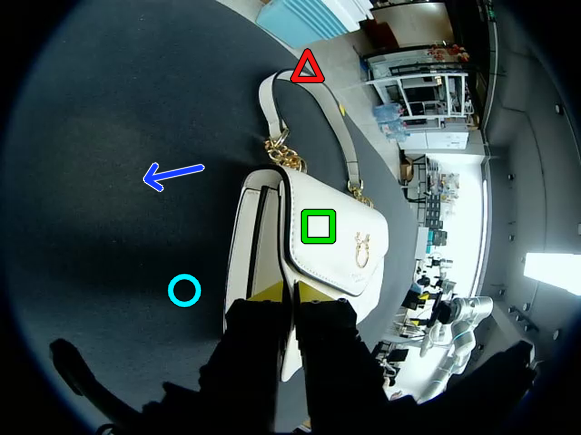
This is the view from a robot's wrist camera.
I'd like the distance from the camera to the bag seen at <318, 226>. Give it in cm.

approximately 12.1 centimetres

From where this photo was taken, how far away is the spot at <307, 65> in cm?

approximately 142.8 centimetres

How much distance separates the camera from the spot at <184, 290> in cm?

approximately 10.9 centimetres

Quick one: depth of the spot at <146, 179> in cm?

approximately 8.9 centimetres

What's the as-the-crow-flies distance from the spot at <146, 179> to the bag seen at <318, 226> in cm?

approximately 11.1 centimetres

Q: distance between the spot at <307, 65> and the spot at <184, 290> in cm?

approximately 200.8 centimetres

